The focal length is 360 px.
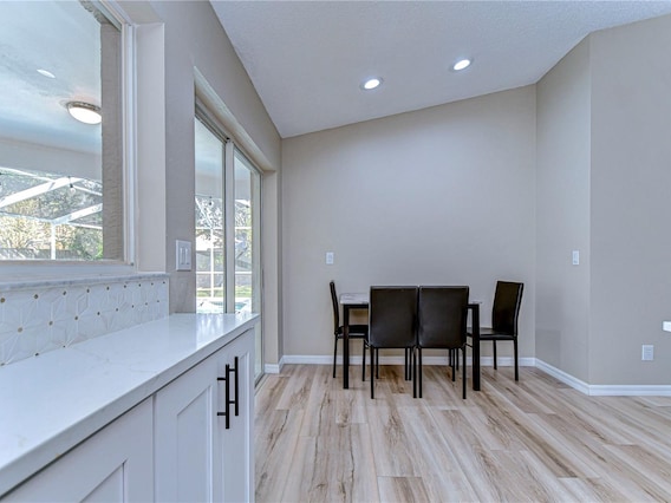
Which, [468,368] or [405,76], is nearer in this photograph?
[405,76]

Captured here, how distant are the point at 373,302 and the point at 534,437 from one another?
4.42 ft

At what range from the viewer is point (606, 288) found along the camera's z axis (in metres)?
2.83

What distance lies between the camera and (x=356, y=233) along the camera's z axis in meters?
3.78

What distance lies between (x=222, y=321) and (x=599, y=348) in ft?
9.94

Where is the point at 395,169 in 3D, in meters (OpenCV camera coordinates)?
(0.63, -0.86, 3.77)

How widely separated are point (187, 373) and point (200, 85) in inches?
58.8

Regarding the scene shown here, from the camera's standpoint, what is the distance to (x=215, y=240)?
2234 millimetres

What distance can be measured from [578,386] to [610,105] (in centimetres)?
230

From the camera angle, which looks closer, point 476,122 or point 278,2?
point 278,2

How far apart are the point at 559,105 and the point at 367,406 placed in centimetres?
316

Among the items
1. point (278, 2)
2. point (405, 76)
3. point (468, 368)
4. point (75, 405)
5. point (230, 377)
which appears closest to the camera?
point (75, 405)

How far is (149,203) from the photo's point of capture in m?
1.31

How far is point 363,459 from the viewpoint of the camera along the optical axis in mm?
1909

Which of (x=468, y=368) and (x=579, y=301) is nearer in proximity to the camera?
(x=579, y=301)

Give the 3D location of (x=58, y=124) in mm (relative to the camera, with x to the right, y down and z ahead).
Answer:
(-789, -362, 1030)

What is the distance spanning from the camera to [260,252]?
337 cm

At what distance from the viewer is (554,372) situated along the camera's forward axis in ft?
10.8

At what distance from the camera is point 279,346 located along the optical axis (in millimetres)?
3592

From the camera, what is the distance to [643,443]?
207 cm

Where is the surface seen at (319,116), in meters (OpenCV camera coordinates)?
(-0.15, -1.28, 3.39)

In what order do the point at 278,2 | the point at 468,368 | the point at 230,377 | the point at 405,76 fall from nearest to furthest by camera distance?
1. the point at 230,377
2. the point at 278,2
3. the point at 405,76
4. the point at 468,368

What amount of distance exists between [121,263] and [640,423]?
3.15 meters
